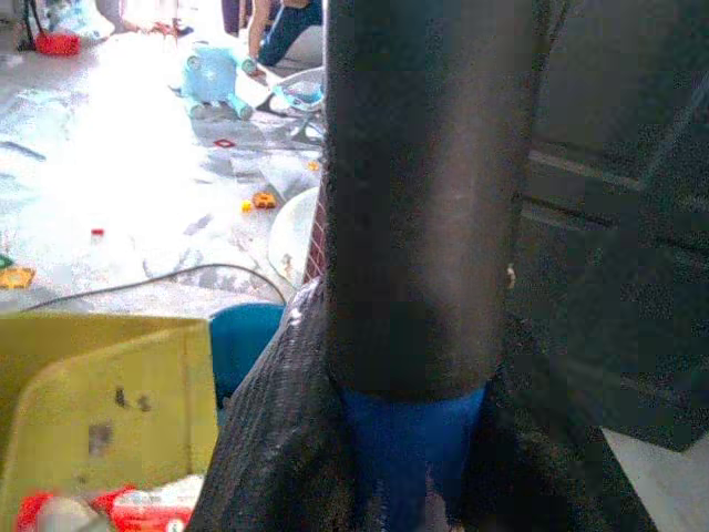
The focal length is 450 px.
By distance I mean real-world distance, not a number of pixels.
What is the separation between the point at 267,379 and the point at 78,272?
49.99 inches

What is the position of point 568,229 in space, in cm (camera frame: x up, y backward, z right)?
(6.1, -84.3, 40.7)

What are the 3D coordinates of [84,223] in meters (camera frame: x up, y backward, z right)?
(0.113, -1.291, -0.772)

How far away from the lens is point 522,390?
2.37 inches

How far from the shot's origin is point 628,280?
0.871 m

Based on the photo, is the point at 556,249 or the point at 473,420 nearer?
the point at 473,420

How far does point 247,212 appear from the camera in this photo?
4.958ft

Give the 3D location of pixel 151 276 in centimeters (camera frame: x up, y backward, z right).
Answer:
(-3.7, -117.1, -52.6)

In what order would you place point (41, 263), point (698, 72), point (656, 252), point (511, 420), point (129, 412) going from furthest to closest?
point (41, 263) → point (656, 252) → point (698, 72) → point (129, 412) → point (511, 420)

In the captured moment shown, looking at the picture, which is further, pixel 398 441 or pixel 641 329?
pixel 641 329

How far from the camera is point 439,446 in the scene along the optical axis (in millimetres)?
61

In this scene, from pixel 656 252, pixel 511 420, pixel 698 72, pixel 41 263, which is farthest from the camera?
pixel 41 263

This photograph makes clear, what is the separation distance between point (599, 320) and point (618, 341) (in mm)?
68

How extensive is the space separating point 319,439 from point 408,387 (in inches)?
0.51

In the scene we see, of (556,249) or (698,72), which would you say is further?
(556,249)

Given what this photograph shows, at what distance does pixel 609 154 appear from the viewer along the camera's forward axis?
753 mm

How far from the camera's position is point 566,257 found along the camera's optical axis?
87.3 centimetres

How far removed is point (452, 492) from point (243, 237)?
54.24 inches

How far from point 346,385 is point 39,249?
1382 mm

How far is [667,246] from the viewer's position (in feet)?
2.695

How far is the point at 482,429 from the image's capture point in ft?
0.200

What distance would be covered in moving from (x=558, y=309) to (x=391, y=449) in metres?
0.973

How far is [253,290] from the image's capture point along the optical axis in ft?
3.963
